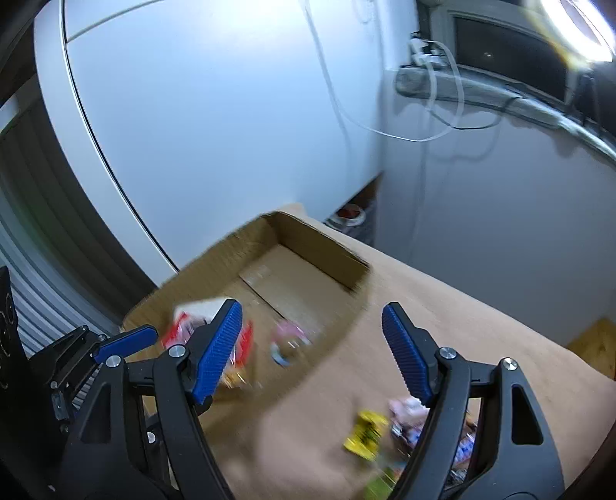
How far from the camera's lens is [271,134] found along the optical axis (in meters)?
0.346

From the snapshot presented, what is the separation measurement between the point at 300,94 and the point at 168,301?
0.372 m

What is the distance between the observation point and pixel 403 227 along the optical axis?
30.19 inches

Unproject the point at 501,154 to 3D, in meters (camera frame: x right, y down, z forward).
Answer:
(0.449, -0.209, 0.390)

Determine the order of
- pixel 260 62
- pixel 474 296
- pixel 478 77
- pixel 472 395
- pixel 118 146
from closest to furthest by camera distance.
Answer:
1. pixel 472 395
2. pixel 118 146
3. pixel 260 62
4. pixel 478 77
5. pixel 474 296

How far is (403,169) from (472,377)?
66.7cm

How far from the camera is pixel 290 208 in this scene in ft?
1.399

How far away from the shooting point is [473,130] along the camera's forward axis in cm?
41.4

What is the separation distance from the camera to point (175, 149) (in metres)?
0.243

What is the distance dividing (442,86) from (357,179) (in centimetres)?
33.5

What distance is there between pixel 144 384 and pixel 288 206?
1.302 feet

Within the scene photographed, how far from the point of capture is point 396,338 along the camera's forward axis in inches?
3.59

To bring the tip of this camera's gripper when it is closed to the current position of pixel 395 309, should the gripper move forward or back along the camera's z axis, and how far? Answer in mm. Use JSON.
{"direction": "back", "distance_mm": 28}

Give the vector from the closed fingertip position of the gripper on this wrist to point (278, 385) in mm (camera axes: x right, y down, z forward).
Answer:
(-27, 78, 35)

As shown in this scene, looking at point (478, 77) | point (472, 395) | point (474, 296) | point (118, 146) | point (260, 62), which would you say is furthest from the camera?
point (474, 296)

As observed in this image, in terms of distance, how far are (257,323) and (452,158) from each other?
0.581 meters

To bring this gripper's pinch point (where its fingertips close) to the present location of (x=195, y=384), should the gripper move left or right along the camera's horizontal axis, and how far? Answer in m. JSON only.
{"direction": "left", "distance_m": 0.039}

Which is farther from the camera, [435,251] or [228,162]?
[435,251]

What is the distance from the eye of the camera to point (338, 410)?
17.8 cm

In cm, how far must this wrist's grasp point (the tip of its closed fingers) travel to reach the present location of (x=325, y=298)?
13.7

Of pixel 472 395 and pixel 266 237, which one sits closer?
pixel 472 395

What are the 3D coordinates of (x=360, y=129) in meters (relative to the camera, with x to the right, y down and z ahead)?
(0.121, -0.274, 0.517)

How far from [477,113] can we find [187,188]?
0.597 metres

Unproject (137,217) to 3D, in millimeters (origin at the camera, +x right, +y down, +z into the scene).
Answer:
(-218, -32, 239)

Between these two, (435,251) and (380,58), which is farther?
(435,251)

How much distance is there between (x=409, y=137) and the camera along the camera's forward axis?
0.558m

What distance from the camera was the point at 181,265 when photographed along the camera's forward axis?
0.316 metres
